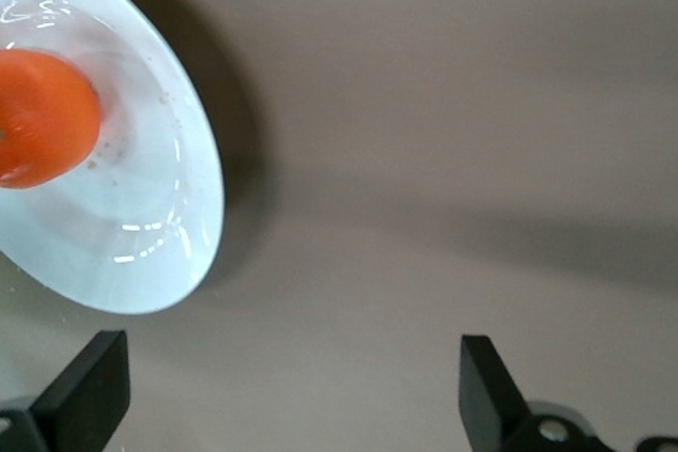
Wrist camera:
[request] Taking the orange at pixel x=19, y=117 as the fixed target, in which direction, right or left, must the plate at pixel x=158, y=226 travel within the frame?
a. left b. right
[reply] a. left
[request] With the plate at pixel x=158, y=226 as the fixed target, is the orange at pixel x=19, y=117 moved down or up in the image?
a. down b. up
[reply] a. down
